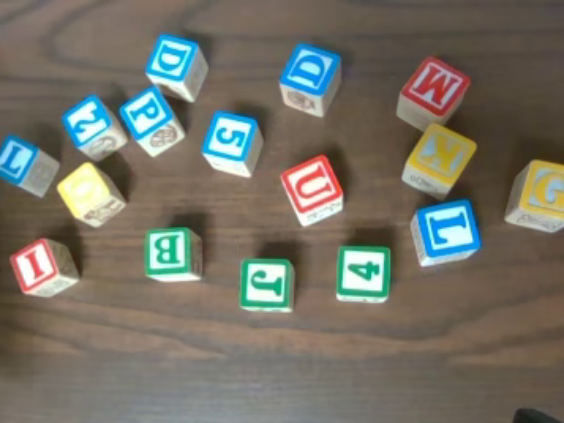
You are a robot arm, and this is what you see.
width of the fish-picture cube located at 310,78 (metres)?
0.036 m
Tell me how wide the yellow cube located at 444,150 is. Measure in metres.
0.030 m
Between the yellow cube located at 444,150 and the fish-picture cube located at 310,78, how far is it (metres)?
0.094 m
